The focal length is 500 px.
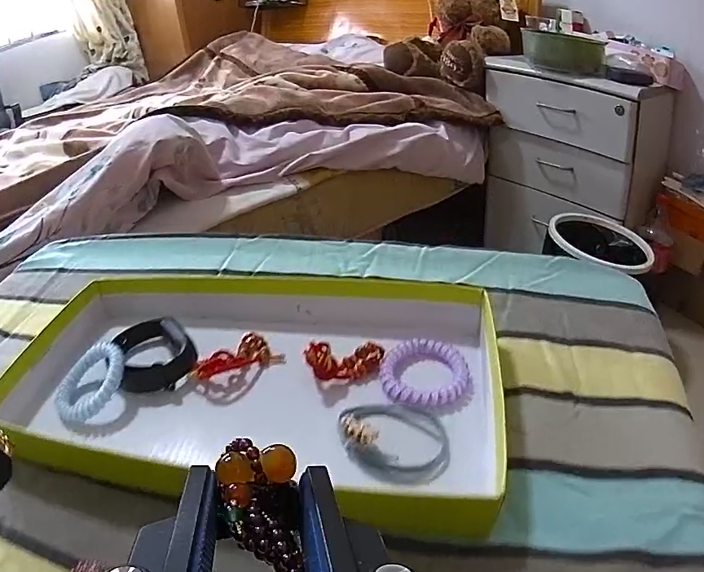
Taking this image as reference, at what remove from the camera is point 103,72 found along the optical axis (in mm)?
2338

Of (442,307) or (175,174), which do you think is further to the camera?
(175,174)

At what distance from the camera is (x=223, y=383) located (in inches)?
11.02

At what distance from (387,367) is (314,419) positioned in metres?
0.052

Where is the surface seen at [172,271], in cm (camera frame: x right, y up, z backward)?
(-15.0, 1.4, -40.3)

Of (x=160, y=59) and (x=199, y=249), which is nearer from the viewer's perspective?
(x=199, y=249)

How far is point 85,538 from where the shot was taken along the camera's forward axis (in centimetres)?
18.9

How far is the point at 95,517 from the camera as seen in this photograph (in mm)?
200

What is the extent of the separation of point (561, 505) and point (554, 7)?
161.0 centimetres

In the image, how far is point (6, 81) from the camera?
2.139 m

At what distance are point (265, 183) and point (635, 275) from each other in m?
0.746

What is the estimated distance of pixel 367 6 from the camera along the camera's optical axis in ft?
5.903

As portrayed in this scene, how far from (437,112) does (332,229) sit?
391mm

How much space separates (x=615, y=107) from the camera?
923 millimetres

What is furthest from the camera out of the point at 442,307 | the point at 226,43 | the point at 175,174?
the point at 226,43

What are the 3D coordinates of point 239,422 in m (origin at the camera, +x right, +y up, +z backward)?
(-0.059, -0.072, -0.254)

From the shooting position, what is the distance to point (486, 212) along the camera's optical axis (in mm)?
1321

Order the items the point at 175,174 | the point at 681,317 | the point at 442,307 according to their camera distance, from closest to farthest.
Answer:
the point at 442,307 < the point at 175,174 < the point at 681,317

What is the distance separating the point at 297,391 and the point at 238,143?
754 millimetres

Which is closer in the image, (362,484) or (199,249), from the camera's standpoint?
(362,484)

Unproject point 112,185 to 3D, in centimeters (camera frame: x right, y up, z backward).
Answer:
(-35.4, 16.3, -69.2)

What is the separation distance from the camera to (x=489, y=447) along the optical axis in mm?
230

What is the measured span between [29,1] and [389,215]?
2576 mm
